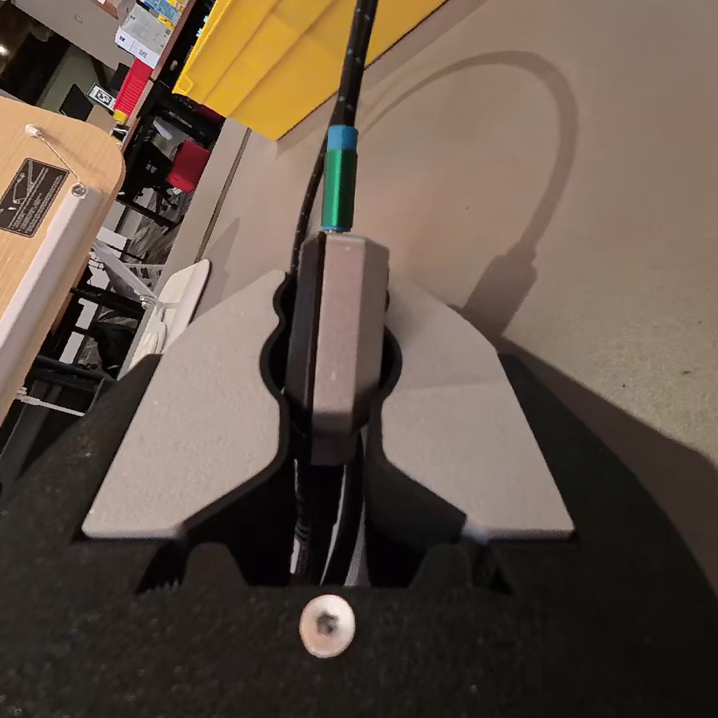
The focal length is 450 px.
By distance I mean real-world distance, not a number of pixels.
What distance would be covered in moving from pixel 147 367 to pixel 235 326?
20 mm

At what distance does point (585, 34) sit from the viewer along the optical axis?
0.170m

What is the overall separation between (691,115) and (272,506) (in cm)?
15.5

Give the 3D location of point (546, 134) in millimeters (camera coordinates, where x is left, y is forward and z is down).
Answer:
(-71, 169, -87)

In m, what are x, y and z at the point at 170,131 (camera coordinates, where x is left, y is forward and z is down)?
(1.970, 4.346, -2.365)

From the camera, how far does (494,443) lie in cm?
7.8

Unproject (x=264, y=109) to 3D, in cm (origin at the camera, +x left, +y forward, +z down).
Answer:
(8.8, 38.4, -22.8)

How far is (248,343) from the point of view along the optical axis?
3.76 inches

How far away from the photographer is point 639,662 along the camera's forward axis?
0.055 metres

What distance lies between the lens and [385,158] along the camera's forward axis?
10.02 inches

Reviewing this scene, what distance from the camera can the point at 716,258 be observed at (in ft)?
0.376

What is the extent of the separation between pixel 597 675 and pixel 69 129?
0.497 m

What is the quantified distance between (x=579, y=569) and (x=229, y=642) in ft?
0.143

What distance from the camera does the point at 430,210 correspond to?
0.207 metres

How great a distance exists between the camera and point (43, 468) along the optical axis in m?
0.070

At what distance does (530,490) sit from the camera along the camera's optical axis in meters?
0.071

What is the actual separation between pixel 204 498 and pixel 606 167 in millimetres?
153
